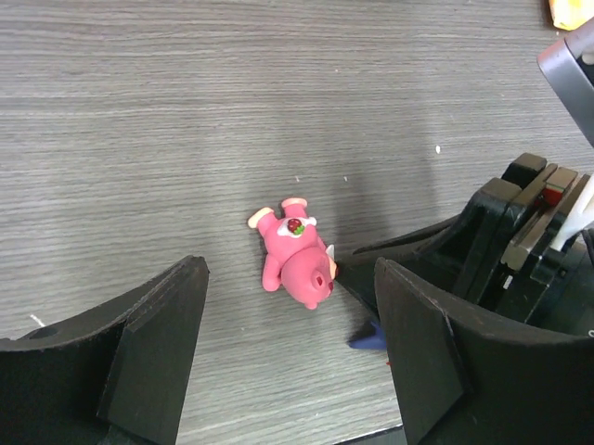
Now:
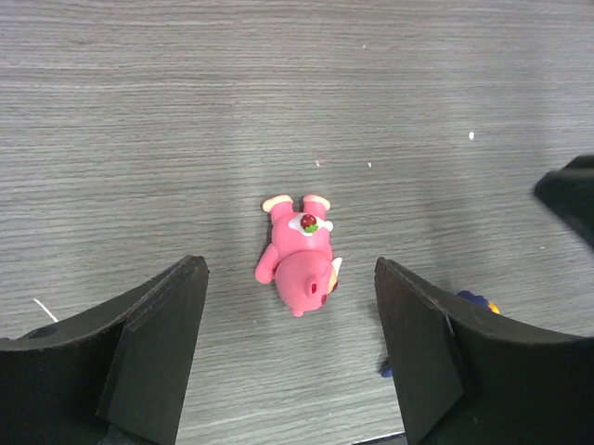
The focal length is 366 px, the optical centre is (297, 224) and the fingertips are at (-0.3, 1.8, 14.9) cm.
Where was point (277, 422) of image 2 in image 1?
[267, 424]
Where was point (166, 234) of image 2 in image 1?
[157, 248]
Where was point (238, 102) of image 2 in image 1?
[222, 124]
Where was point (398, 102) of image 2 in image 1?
[370, 120]
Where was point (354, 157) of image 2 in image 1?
[330, 171]
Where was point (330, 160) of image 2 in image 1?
[309, 175]
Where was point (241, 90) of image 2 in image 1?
[224, 113]
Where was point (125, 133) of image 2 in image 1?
[116, 155]
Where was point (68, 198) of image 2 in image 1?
[62, 218]
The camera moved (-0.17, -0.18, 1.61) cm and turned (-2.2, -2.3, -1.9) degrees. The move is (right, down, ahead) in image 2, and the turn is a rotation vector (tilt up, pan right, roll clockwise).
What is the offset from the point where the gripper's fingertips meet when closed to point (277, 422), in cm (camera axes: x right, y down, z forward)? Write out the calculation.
Match in image 1: (267, 424)
Lens distortion: small
With the camera's turn undone = (267, 424) rotated by (2.2, 2.3, 1.9) degrees = (276, 405)
Disparity in y = 405 − 422 = -17 px
Pixels from centre = 405 − 224 = 181 px
Depth = (focal length × move down − pixels from centre × move ahead) ÷ disparity = (366 × (-0.18) − 181 × 1.61) ÷ (-17) = (-65.88 − 291.41) ÷ (-17) = -357.29 ÷ (-17) = 21.0 cm
Right of the camera = (x − centre x) × depth ÷ focal length = (277 − 297) × 21.0 ÷ 366 = -1.1 cm
Down from the camera = (y − centre y) × depth ÷ focal length = (422 − 224) × 21.0 ÷ 366 = 11.4 cm
From the fingertips = (right, down, depth) − fingertips = (-1.1, 11.4, 21.0) − (-0.3, 1.8, 14.9) = (-0.8, 9.6, 6.1) cm
Is that point where the fingertips would close? no
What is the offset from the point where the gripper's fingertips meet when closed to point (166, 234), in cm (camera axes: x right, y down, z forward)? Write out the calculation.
Match in image 1: (157, 248)
Lens distortion: small
With the camera's turn undone = (157, 248) rotated by (2.2, 2.3, 1.9) degrees = (173, 229)
Disparity in x = 173 − 166 = 7 px, too small to triangulate
Depth by eye ≈ 20.3 cm
Right of the camera = (x − centre x) × depth ÷ focal length = (166 − 297) × 20.3 ÷ 366 = -7.3 cm
Down from the camera = (y − centre y) × depth ÷ focal length = (234 − 224) × 20.3 ÷ 366 = 0.6 cm
From the fingertips = (right, down, depth) − fingertips = (-7.3, 0.6, 20.3) − (-0.3, 1.8, 14.9) = (-7.0, -1.2, 5.4) cm
Is that point where the fingertips would close? no
